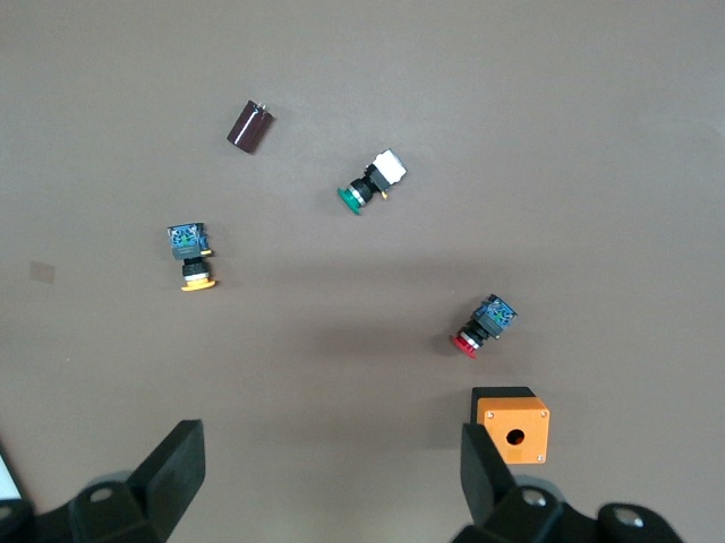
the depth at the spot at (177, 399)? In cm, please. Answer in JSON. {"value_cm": 58}
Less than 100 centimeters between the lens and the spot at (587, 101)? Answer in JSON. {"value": true}
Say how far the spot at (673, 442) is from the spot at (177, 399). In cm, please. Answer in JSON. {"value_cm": 67}
